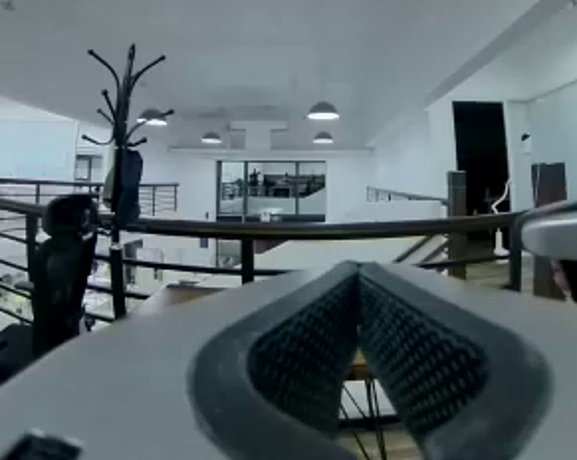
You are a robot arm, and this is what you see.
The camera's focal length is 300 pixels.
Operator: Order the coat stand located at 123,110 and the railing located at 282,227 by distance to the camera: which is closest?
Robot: The coat stand.
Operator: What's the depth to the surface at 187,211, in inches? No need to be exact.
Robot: 292 in.
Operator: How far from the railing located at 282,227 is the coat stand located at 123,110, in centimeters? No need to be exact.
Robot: 86 cm.
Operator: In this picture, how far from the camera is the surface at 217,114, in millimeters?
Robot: 6626 mm.
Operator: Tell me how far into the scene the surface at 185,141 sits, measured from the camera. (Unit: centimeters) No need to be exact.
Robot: 688 cm.
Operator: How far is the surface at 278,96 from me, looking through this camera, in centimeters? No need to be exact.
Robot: 589 cm.
